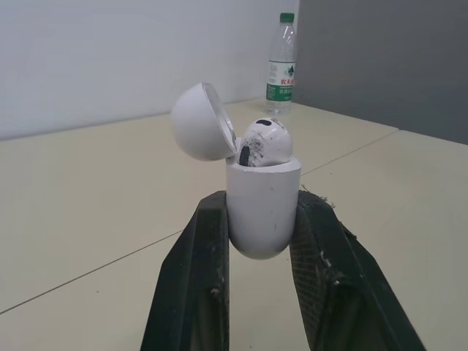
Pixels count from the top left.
the small white plastic earbud aperture needed ... 1.4 centimeters
